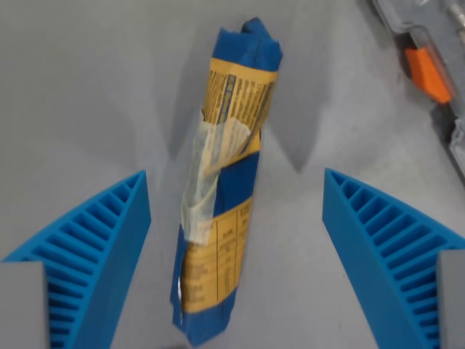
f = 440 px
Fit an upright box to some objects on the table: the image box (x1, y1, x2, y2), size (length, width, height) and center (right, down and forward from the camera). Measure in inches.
- blue yellow wrapped package: [171, 18, 282, 346], [5.9, 1.3, 1.5], [-0.2, 0.3, 8.1] in

